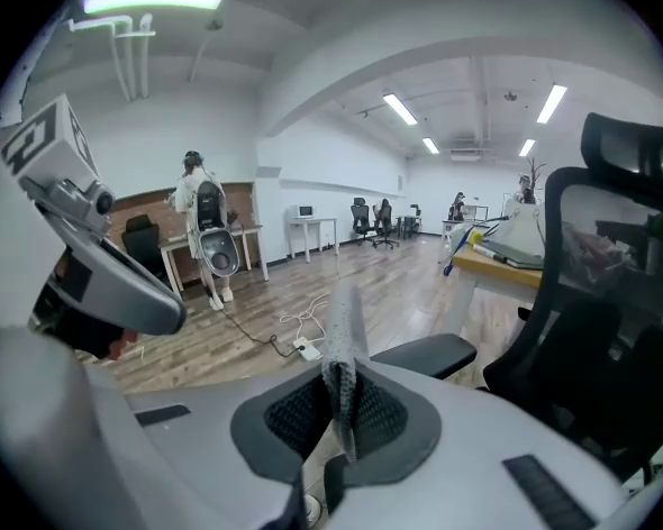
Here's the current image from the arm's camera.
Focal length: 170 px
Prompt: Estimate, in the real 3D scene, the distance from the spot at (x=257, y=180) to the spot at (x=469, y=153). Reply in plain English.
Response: Going straight from the spot at (x=257, y=180) to the spot at (x=469, y=153) covers 5.92 m.

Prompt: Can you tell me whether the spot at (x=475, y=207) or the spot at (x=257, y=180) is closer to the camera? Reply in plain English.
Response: When the spot at (x=475, y=207) and the spot at (x=257, y=180) are compared by distance to the camera, the closer is the spot at (x=257, y=180).

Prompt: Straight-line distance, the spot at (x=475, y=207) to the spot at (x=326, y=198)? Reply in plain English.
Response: The direct distance between the spot at (x=475, y=207) and the spot at (x=326, y=198) works out to 4.20 m.

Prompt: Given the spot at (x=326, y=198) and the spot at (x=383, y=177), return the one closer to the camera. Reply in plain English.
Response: Measured from the camera, the closer of the spot at (x=326, y=198) and the spot at (x=383, y=177) is the spot at (x=326, y=198).

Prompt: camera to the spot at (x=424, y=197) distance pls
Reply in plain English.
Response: The distance between the camera and the spot at (x=424, y=197) comes out to 5.19 m.

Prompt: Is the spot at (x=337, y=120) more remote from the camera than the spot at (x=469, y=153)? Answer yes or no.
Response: no

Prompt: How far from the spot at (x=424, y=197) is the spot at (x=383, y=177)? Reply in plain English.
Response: The segment joining the spot at (x=383, y=177) and the spot at (x=424, y=197) has a length of 1.73 m.

